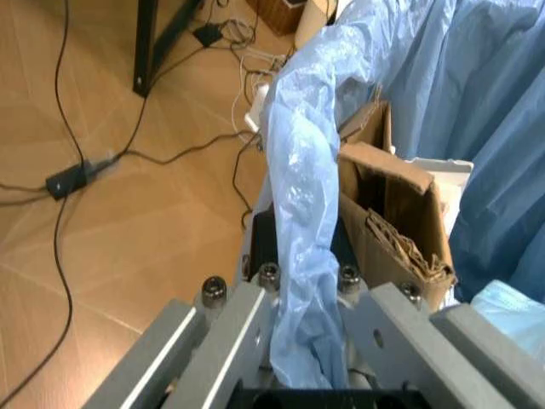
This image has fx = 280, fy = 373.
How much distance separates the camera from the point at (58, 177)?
83.2 cm
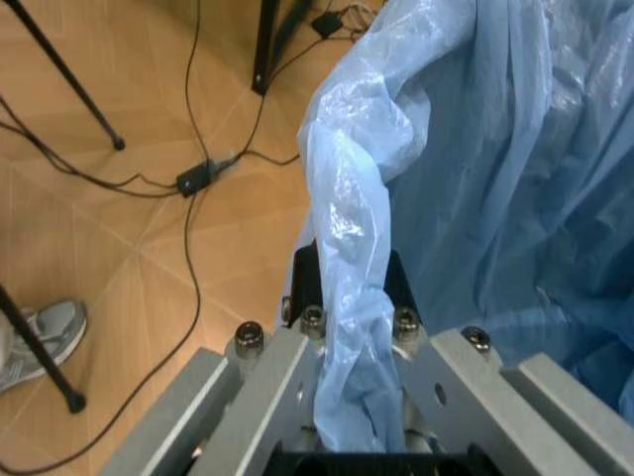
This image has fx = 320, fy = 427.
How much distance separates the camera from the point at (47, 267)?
82.2 cm
